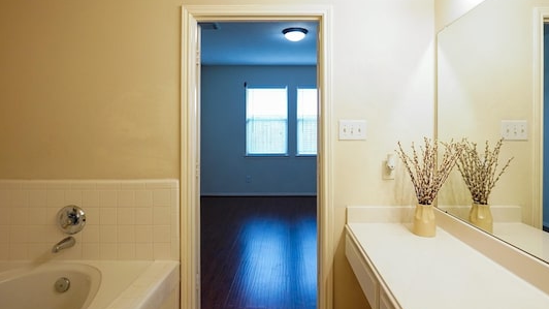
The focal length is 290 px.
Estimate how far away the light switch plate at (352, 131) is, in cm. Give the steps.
Endpoints: (338, 130), (366, 130)
True span: about 16.3 cm
Span in the image = 366 - 338 = 28 px
Depth = focal length * true span / span in the image = 290 * 16.3 / 28 = 168.8 cm
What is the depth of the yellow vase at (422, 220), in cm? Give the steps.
Endpoints: (424, 204), (424, 237)
True span: about 16.7 cm
Span in the image = 237 - 204 = 33 px
Depth = focal length * true span / span in the image = 290 * 16.7 / 33 = 146.8 cm
